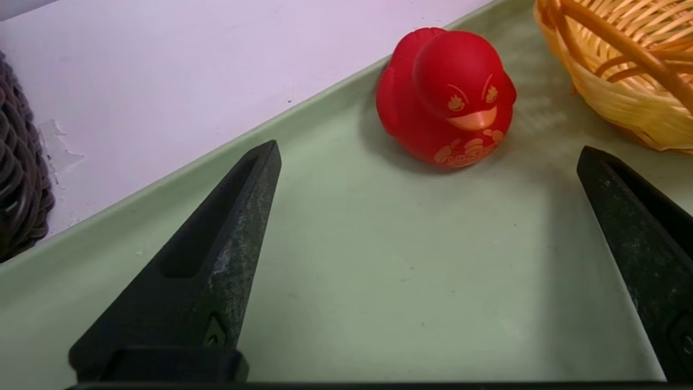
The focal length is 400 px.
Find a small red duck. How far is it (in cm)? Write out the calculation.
Position in the image: (446, 93)
Edges: (417, 157), (478, 35)
Size in the image = sqrt((478 - 417)**2 + (157 - 35)**2) = 136 px
True size ~ 4.2 cm
Distance from the camera = focal length * true size / size in the image = 400 * 4.2 / 136 = 12.4 cm
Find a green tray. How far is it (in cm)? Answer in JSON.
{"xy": [438, 277], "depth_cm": 12.0}
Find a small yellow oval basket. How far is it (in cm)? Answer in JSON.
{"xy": [664, 14], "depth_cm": 14.9}
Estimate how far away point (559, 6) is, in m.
0.106
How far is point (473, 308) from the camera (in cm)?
11.5
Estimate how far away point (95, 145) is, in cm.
15.9
